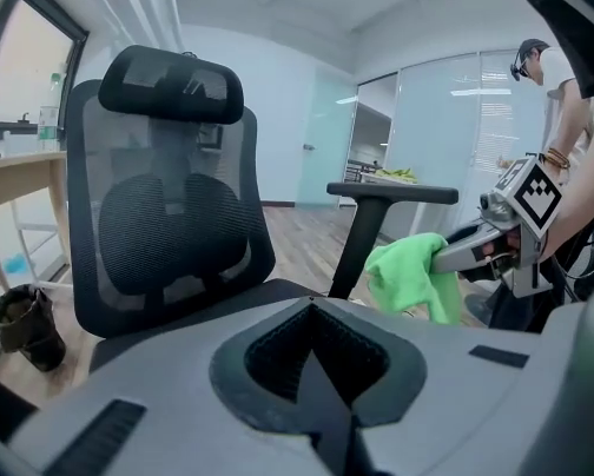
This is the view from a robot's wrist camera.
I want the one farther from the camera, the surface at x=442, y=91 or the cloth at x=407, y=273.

the surface at x=442, y=91

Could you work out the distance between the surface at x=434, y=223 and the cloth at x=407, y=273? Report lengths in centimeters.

200.6 centimeters

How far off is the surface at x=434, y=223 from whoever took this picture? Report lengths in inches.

63.8 inches

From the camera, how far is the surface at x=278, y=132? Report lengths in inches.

87.5 inches

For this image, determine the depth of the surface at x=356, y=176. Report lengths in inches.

125.5 inches

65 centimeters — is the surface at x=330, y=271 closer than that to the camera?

no

